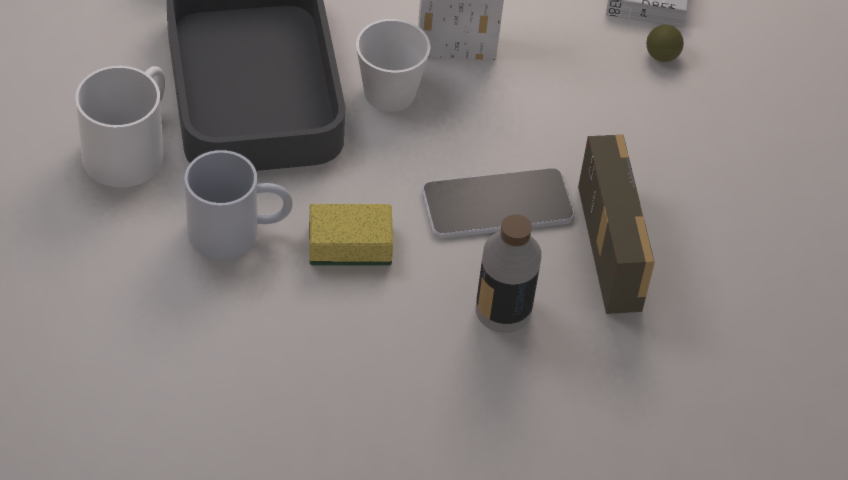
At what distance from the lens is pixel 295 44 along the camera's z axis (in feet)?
7.393

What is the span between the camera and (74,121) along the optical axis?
216.4cm

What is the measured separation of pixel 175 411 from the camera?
193.6 centimetres

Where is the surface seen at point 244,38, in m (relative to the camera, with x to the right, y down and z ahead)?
(-0.205, -0.230, 2.254)

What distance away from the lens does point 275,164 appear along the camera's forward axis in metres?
2.133

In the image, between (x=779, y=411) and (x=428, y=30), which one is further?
(x=428, y=30)

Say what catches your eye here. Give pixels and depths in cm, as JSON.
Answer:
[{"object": "phone", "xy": [496, 201], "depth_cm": 211.9}, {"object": "mug", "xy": [229, 219], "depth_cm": 201.0}]

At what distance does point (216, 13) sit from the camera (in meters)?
2.276

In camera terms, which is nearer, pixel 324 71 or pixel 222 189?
pixel 222 189

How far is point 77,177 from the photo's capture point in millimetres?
2114

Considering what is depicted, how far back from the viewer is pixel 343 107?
2.132m

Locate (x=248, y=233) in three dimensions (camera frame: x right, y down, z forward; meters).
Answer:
(-0.182, -0.007, 2.048)

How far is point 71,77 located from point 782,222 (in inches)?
31.49

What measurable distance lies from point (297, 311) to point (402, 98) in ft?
0.984

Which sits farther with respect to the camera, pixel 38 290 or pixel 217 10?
pixel 217 10

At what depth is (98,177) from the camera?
2.105 metres

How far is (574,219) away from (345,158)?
258mm

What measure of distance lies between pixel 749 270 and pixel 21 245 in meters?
0.764
